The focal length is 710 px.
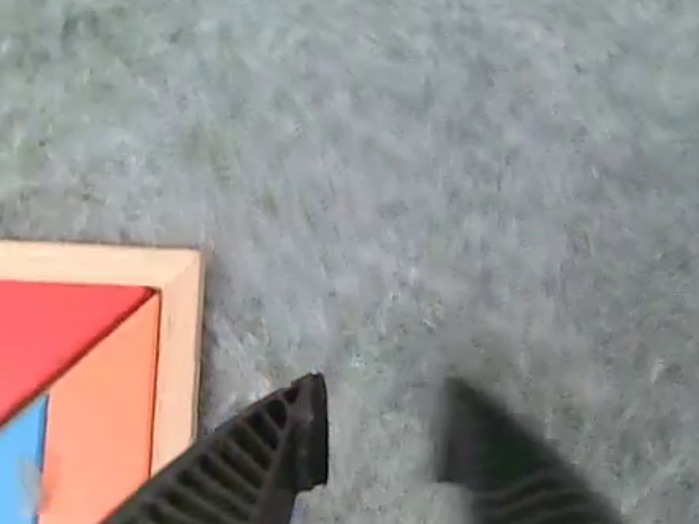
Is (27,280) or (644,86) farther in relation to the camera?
(644,86)

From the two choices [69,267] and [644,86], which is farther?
[644,86]

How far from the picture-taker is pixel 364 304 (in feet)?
0.655

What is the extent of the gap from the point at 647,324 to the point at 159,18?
0.167m

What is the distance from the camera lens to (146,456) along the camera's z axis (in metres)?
0.179

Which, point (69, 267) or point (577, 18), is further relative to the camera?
point (577, 18)

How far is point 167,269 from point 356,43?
0.287ft

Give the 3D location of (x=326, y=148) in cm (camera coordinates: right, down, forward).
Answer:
(-0.7, -3.3, 20.9)

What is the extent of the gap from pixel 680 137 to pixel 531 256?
0.205 feet

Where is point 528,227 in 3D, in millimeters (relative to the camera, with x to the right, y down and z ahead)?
(53, -10, 209)

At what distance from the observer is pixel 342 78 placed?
21.4cm

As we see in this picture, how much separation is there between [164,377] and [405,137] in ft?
0.314

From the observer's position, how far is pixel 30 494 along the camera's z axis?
0.174 metres

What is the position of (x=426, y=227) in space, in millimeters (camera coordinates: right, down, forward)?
(22, -10, 206)

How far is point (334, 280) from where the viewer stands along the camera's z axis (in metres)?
0.200

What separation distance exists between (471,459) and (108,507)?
0.107m

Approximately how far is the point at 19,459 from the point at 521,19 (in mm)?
187

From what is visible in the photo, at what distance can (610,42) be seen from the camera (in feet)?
0.736

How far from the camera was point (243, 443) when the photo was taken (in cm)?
11.3

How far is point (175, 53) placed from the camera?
8.29 inches

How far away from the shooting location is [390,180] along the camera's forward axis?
8.20 inches
